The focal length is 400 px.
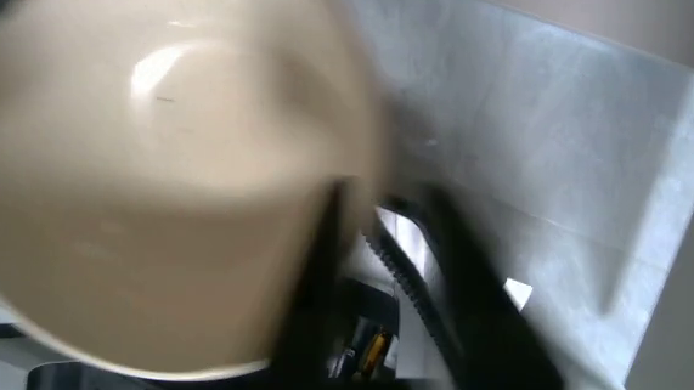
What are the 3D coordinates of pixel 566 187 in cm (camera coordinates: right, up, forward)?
(33.4, 1.1, 59.2)

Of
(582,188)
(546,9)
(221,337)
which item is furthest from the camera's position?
(582,188)

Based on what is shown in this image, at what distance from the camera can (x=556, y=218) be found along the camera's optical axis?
0.606 metres

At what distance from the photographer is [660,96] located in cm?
53.4

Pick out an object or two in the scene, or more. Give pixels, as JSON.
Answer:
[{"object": "bowl", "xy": [153, 165]}]

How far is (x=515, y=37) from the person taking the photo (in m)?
0.569

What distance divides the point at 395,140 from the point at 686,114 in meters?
0.404

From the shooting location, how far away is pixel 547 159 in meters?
0.592

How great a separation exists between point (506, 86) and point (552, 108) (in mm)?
74

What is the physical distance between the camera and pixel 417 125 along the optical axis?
2.085ft

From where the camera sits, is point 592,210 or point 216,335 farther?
point 592,210

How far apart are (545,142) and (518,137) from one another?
39 millimetres

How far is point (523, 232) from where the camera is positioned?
0.624 metres

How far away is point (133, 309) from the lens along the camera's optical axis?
0.474 feet

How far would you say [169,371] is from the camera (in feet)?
0.434

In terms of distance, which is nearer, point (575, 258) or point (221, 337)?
point (221, 337)

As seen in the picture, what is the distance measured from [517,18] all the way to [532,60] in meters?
0.063

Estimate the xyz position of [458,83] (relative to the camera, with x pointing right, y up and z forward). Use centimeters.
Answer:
(17.1, 17.1, 60.4)
